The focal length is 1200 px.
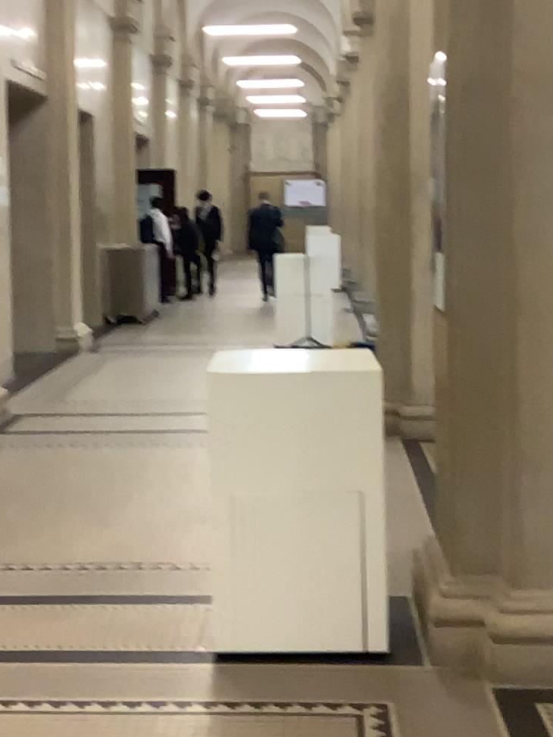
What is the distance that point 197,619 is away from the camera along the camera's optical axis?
4.48m

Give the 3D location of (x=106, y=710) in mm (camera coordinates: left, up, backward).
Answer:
(514, -1027, -3743)

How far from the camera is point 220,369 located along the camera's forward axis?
423 cm

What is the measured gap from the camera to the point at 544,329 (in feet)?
13.1

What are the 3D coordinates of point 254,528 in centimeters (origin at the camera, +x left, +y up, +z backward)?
(8, -54, -418)

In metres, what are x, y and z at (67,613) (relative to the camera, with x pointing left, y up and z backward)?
(0.78, -0.90, -4.54)

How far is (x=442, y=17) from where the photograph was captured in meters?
4.05

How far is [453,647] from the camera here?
13.6 ft

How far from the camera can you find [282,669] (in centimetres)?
407

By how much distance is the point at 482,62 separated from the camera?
390cm

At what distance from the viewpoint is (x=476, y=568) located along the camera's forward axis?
417 cm

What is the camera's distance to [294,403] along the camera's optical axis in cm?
410
